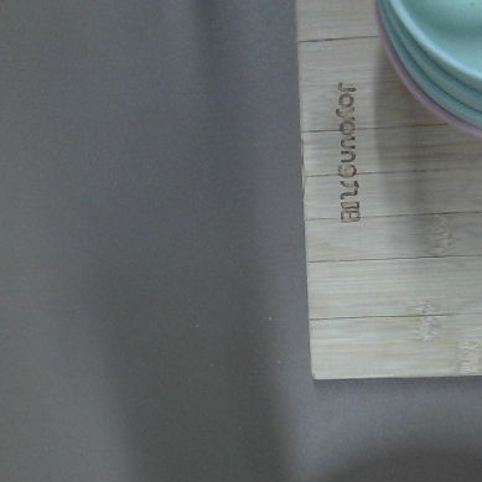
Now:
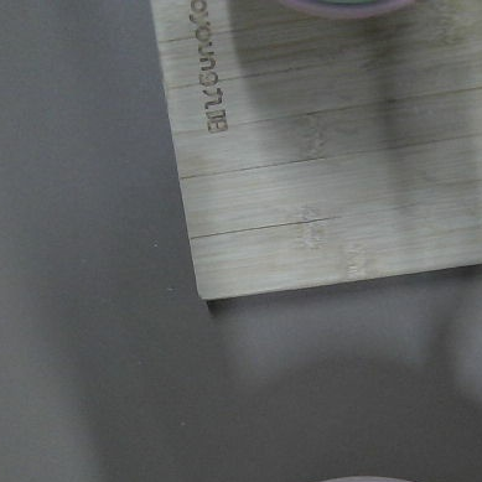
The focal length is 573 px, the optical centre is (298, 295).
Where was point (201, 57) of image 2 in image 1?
[342, 150]
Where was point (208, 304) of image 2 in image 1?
[318, 382]
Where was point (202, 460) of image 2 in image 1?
out of view
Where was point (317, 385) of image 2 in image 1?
[412, 469]
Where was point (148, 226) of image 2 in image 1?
[265, 299]
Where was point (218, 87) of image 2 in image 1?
[355, 179]
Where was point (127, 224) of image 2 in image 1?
[244, 296]
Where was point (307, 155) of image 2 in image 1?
[435, 252]
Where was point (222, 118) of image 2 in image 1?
[356, 209]
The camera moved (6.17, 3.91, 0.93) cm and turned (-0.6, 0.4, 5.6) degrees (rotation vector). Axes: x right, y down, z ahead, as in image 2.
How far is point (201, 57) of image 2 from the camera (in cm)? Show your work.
In image 1: (342, 150)
Lens distortion: small
Corrected for the turn = (342, 150) rotated by (0.6, -0.4, -5.6) degrees = (323, 140)
Shift in x = 323 - 201 = 122 px
Pixels from centre = 323 - 298 = 25 px
Depth = (focal length × move right - pixels from centre × move ahead) / shift = (573 × 6.17 - 25 × 0.93) / 122 = (3535.41 - 23.25) / 122 = 3512.16 / 122 = 28.8 cm
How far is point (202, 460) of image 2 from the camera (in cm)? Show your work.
In image 1: out of view, so can't triangulate
Depth ≈ 33.1 cm
